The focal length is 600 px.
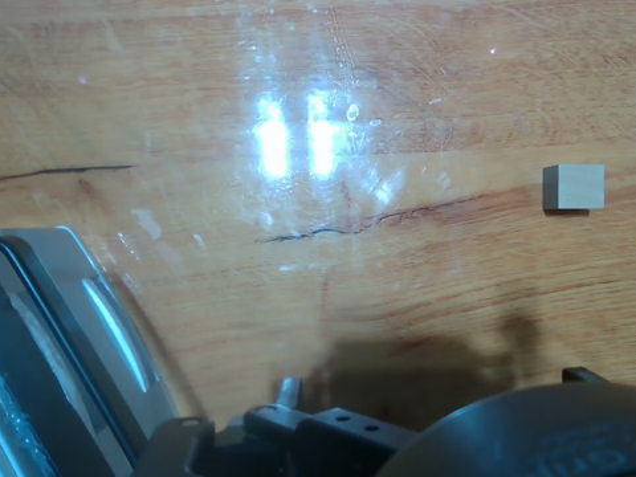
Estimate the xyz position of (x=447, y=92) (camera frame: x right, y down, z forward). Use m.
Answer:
(0.091, -0.103, 0.423)

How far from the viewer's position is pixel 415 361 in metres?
0.43

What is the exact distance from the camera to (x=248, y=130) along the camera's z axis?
1.398 ft

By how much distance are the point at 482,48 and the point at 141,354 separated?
0.32 metres

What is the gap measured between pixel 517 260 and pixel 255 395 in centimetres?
21.1

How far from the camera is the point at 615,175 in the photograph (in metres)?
0.42

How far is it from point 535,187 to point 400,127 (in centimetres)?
10.5

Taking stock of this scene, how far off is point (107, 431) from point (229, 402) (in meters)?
0.14

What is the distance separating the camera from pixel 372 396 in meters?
0.43

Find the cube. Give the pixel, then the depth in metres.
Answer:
(573,188), 0.396 metres

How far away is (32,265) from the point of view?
0.887 ft

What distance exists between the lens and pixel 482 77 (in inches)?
16.61

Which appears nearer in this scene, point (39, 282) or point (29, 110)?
point (39, 282)

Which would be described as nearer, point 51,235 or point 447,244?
point 51,235

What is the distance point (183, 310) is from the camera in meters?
0.43

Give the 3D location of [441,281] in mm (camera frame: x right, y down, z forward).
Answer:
(89, 31, 427)

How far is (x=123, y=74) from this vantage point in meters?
0.43

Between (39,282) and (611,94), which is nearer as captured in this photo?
(39,282)
